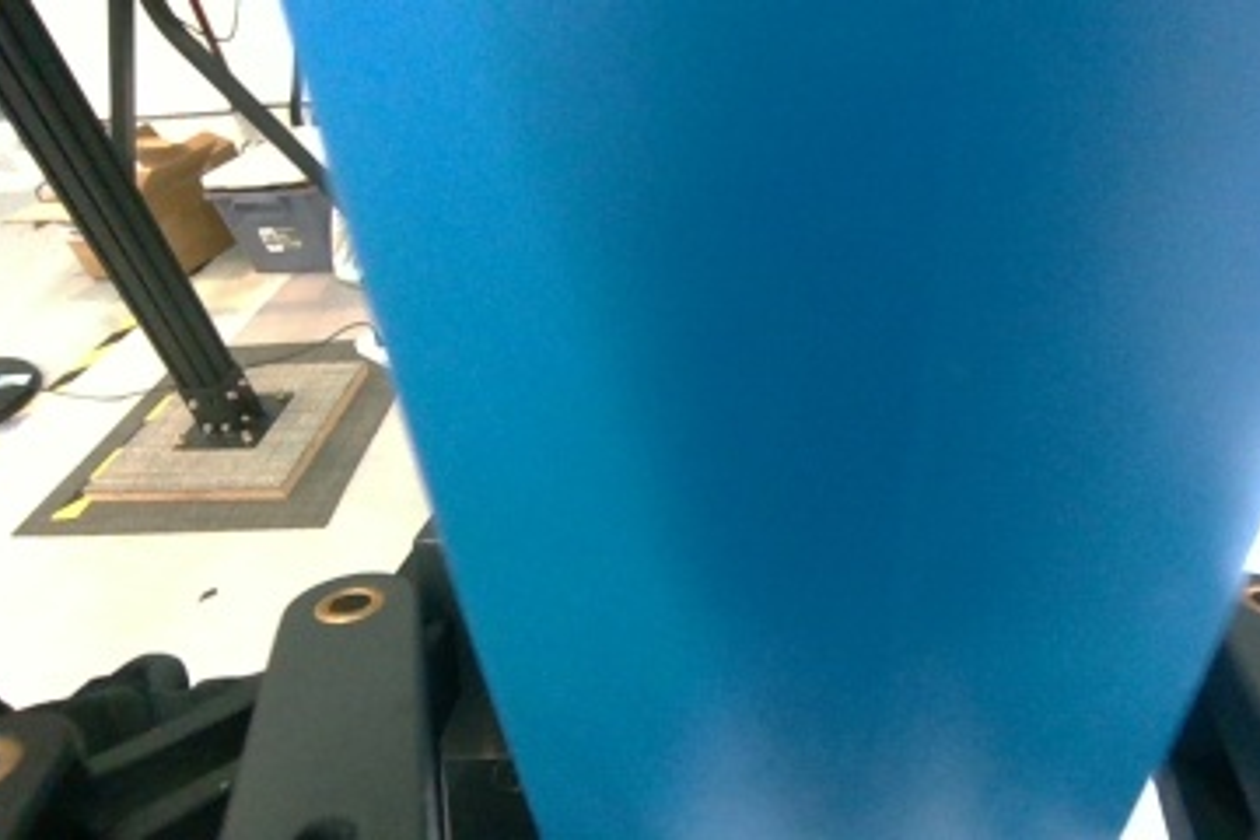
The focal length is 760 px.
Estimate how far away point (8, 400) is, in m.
1.684
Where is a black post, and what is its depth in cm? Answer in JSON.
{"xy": [1, 36], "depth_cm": 101.6}
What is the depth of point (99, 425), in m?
1.619
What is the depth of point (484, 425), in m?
0.048
